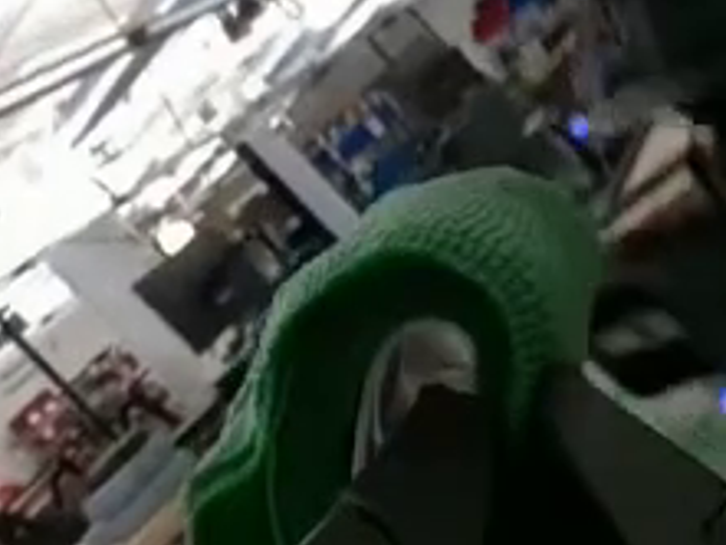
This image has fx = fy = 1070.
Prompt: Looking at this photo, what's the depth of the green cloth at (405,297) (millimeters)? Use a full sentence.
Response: From the lens, the green cloth at (405,297) is about 101 millimeters away.

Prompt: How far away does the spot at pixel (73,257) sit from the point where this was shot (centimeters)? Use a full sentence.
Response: The distance from the camera to the spot at pixel (73,257) is 476.5 centimeters.

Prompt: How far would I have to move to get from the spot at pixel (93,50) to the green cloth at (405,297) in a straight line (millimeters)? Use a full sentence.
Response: A straight line from the spot at pixel (93,50) to the green cloth at (405,297) would be 4911 millimeters long.

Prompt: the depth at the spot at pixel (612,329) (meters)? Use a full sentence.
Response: The spot at pixel (612,329) appears at a camera distance of 0.291 meters.

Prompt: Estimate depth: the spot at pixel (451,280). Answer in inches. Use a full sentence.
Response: The distance between the lens and the spot at pixel (451,280) is 3.9 inches.

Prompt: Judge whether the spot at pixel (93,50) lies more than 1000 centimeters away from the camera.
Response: no

